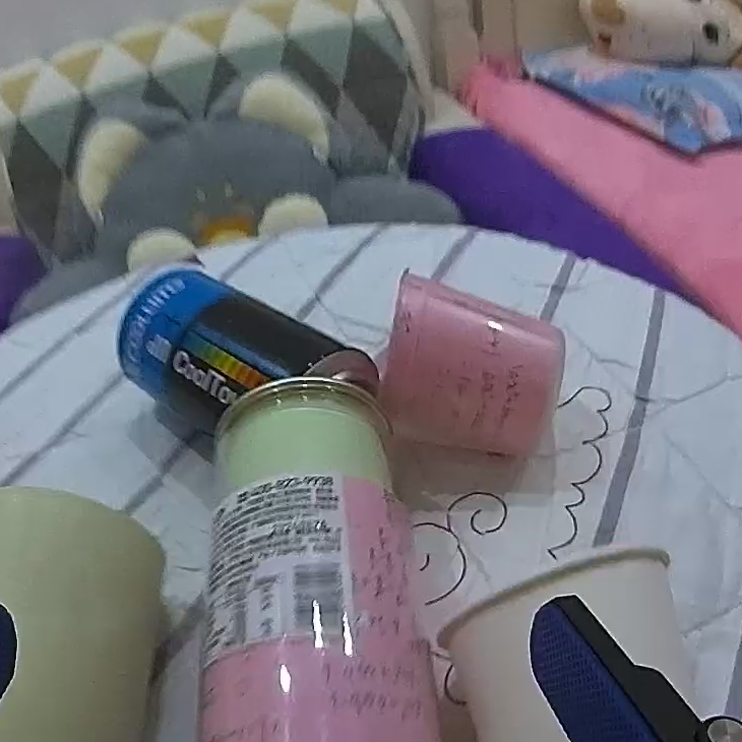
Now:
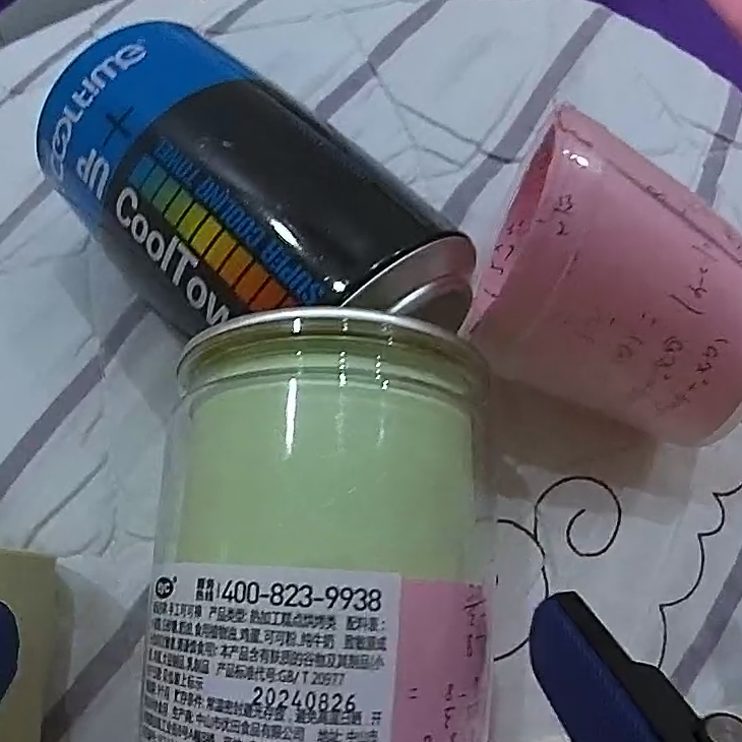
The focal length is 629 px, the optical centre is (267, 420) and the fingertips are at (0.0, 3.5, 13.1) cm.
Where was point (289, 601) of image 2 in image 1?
[286, 485]
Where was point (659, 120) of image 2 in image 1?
[508, 287]
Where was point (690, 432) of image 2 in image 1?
[527, 436]
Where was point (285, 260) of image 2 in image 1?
[270, 367]
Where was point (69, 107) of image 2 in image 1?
[141, 315]
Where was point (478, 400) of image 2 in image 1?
[381, 425]
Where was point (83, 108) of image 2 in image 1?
[151, 315]
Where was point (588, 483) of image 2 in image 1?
[480, 495]
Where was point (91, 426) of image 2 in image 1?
[156, 512]
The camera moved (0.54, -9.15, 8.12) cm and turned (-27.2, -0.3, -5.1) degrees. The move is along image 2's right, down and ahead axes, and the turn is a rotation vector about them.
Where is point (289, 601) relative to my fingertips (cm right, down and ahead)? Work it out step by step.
Same point in image 1: (286, 485)
Lens distortion: small
With the camera's turn undone = (286, 485) rotated by (27.2, 0.3, 5.1) degrees = (299, 177)
Parallax in y = 177 − 601 = -424 px
Pixels from centre = 177 − 420 = -243 px
Depth = (focal length × move down − pixels from centre × move ahead) ÷ parallax = (629 × (-9.15) − (-243) × 8.12) ÷ (-424) = (-5755.35 − (-1973.16)) ÷ (-424) = -3782.19 ÷ (-424) = 8.9 cm
Right of the camera = (x − centre x) × depth ÷ focal length = (289 − 267) × 8.9 ÷ 629 = 0.3 cm
Down from the camera = (y − centre y) × depth ÷ focal length = (601 − 420) × 8.9 ÷ 629 = 2.6 cm
From the fingertips = (right, down, depth) − fingertips = (0.3, 2.6, 8.9) − (0.0, 3.5, 13.1) = (0.3, -0.9, -4.2) cm
If I closed now, would that point be between the fingertips? no
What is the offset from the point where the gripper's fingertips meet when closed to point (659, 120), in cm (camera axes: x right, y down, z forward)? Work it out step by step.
Same point in image 1: (508, 287)
Lens distortion: too large to triangulate
Depth ≈ 17.6 cm
Right of the camera ≈ 14.2 cm
Down from the camera ≈ -10.9 cm
From the fingertips = (right, down, depth) − fingertips = (14.2, -10.9, 17.6) − (0.0, 3.5, 13.1) = (14.2, -14.4, 4.5) cm
If I closed now, would that point be between the fingertips? no
